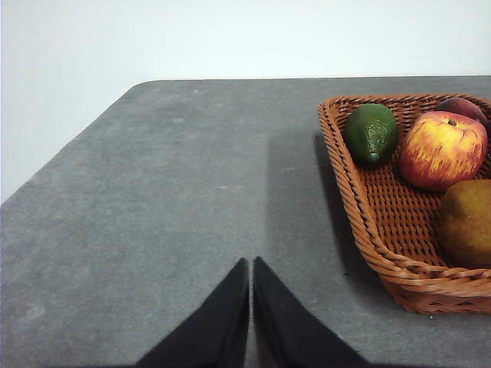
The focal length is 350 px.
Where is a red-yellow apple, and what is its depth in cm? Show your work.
Pixel: (446, 143)
Edge pixels: (433, 190), (452, 113)
Size in pixels = √((452 − 433)² + (190 − 113)²) = 79 px
Actual size ≈ 7.3 cm
Distance from the camera = focal length × actual size / size in pixels = 350 × 7.3 / 79 = 32.3 cm
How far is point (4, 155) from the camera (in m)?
0.809
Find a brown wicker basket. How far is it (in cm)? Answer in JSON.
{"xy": [393, 215], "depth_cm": 31.1}
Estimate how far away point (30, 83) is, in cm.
72.1
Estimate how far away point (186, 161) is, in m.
0.428
